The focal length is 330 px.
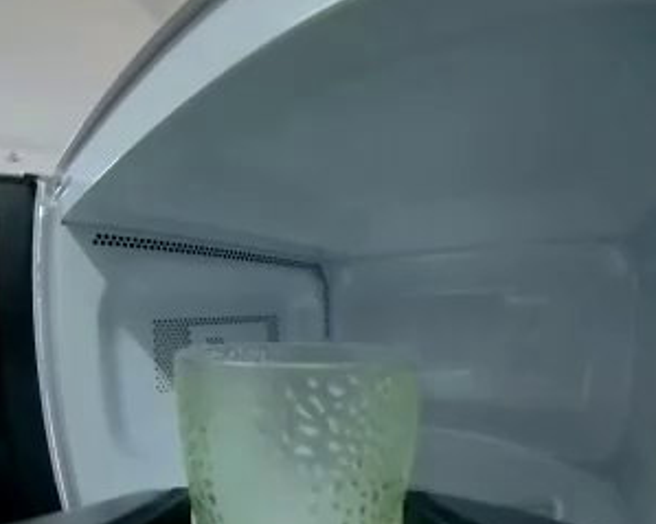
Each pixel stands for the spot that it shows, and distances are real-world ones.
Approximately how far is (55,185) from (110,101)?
0.250 feet

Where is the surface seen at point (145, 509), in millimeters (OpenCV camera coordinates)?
(-42, 55, 55)

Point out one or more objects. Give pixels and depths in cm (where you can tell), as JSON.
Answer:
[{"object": "open microwave", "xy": [580, 112]}, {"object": "cup", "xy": [295, 441], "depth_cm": 6.2}]

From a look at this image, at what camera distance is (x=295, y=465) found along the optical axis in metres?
0.06

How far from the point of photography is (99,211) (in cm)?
15.0

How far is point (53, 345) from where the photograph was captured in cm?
13.9

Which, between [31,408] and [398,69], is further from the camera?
[31,408]

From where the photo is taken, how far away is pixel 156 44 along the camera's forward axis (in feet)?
0.30

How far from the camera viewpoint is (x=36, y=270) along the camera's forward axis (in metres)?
0.14

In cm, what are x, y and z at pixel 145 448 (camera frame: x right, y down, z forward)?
(-12.0, 11.9, 17.5)

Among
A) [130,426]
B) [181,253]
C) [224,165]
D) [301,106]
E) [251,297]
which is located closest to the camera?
[301,106]

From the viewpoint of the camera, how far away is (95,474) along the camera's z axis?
0.14 m

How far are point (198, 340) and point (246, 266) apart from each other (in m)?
0.08

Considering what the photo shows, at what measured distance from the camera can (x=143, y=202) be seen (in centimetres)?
15.0

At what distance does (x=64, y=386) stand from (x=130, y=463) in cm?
7.0

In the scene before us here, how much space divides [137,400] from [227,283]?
116mm

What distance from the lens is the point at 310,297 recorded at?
36.2cm

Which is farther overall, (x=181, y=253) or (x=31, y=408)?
(x=181, y=253)
